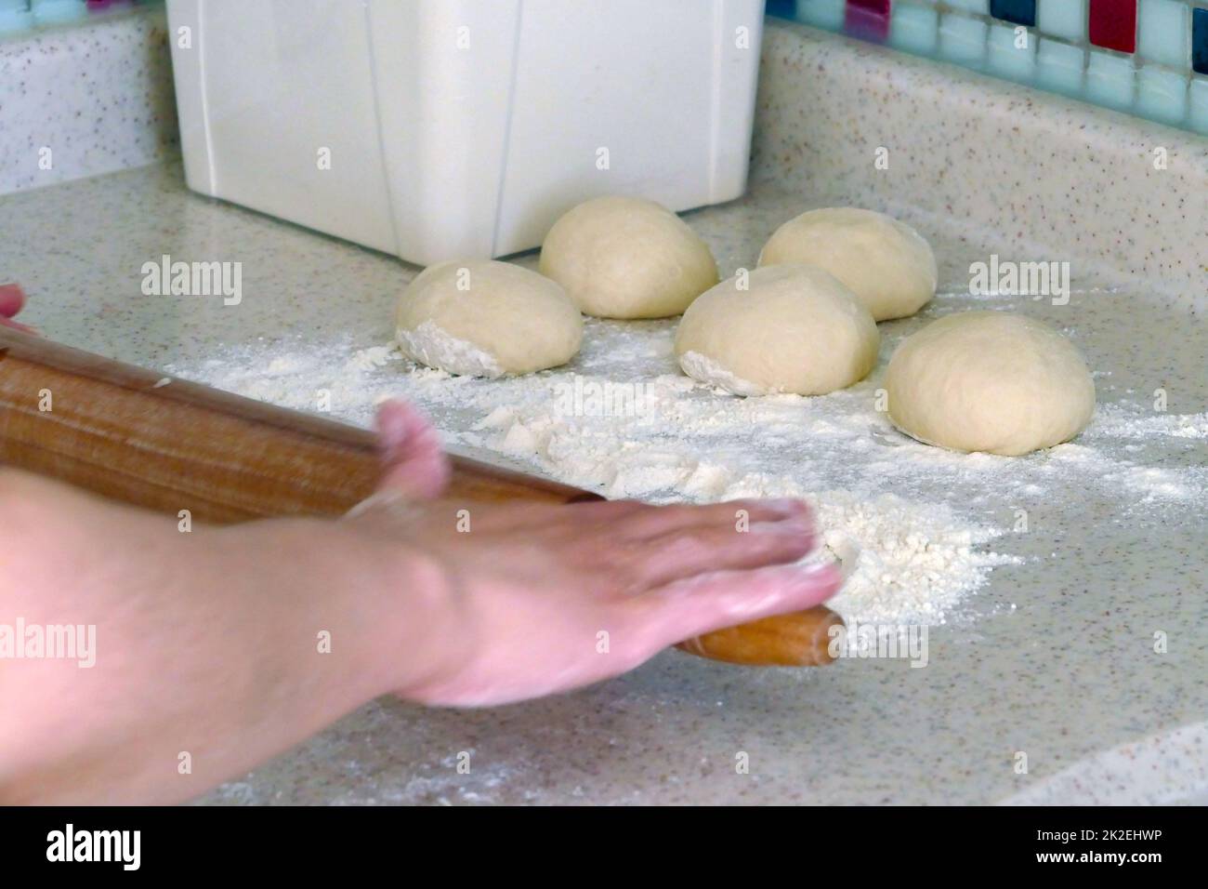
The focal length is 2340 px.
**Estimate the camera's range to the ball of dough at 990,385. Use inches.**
Around 39.3 inches.

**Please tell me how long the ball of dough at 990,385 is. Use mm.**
Maybe 90 millimeters.

